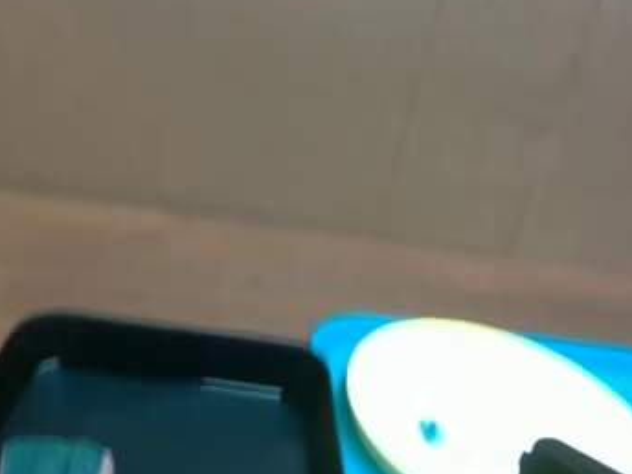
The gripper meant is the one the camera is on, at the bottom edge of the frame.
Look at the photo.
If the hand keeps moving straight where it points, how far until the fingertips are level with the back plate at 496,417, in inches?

The back plate at 496,417 is 9.1 inches ahead.

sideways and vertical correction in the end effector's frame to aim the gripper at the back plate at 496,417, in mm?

In the gripper's frame, pointing the fingers straight at the back plate at 496,417 calls for a shift of 172 millimetres to the right and 194 millimetres down.

